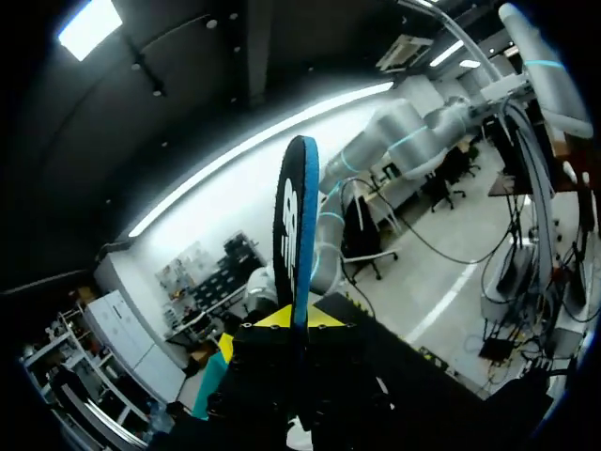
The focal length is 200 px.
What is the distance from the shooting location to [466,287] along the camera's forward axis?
1149 millimetres

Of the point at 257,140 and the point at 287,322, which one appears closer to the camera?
the point at 287,322

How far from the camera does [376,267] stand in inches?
91.50

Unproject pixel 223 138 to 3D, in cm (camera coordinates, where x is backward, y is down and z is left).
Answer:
(-275.3, -147.0, 122.7)

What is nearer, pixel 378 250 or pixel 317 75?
pixel 378 250

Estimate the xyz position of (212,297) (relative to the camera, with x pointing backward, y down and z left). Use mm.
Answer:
(-2668, 1004, 1331)

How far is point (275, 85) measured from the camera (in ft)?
9.137

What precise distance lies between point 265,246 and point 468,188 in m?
3.593

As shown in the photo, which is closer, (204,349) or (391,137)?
(391,137)

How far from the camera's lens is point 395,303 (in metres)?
1.647

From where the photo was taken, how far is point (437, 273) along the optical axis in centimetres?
156.0

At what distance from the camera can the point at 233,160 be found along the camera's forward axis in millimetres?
3126

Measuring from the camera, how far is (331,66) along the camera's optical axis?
283.8 centimetres

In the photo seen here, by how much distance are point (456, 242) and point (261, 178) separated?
2.974 meters

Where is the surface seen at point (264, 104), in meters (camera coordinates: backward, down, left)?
(-2.790, -2.101, 0.610)

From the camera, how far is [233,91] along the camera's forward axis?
239.6 centimetres

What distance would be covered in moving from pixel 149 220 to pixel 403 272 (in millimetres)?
3757

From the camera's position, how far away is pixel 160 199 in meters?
2.441

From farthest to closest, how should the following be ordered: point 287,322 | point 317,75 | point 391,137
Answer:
point 317,75 > point 391,137 > point 287,322

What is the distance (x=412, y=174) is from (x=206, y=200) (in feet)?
10.764

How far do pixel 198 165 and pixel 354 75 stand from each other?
11.055 ft

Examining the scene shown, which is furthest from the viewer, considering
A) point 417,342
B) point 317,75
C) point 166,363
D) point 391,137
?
point 317,75

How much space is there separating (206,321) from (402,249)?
2.776 m
